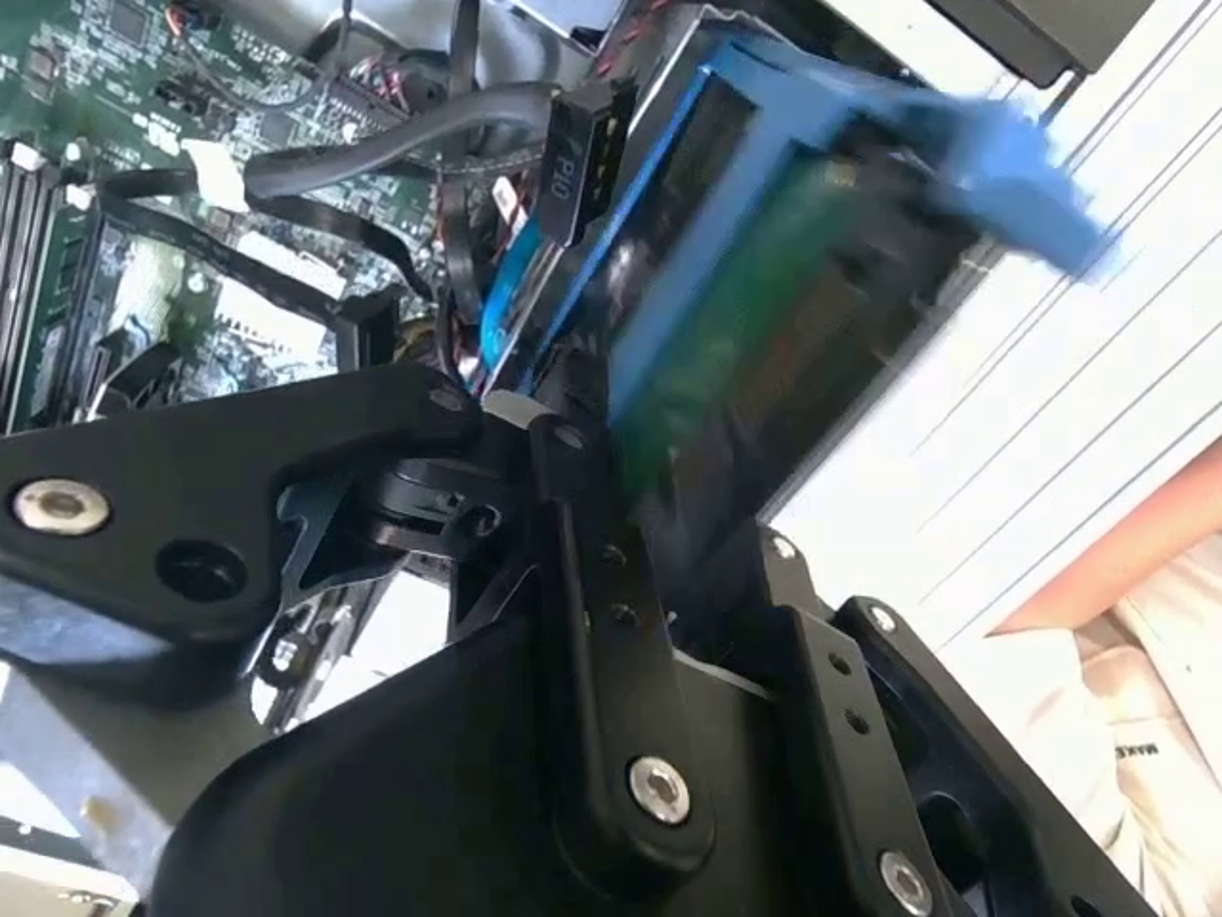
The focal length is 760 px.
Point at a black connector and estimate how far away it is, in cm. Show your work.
Location: (587, 132)
Edges: (559, 242), (599, 83)
Size in pixels = sqrt((599 - 559)**2 + (242 - 83)**2) = 164 px
Actual size ~ 2.4 cm
Depth = focal length * actual size / size in pixels = 760 * 2.4 / 164 = 11.1 cm
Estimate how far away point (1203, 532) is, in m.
0.522
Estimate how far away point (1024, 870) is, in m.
0.082
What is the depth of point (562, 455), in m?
0.108
